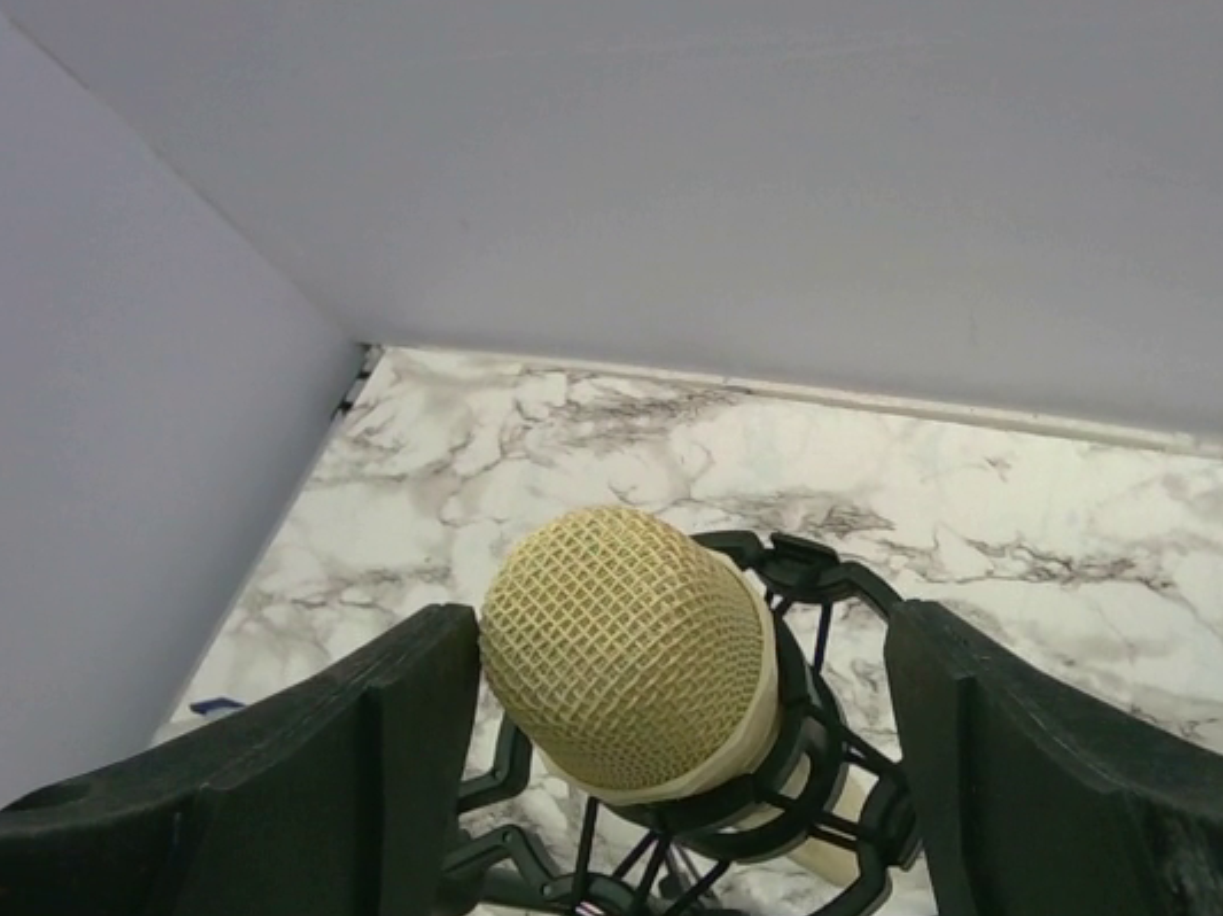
width across the beige microphone at 625,637 = 0.048 m
the beige microphone at 625,637 depth value = 0.137 m
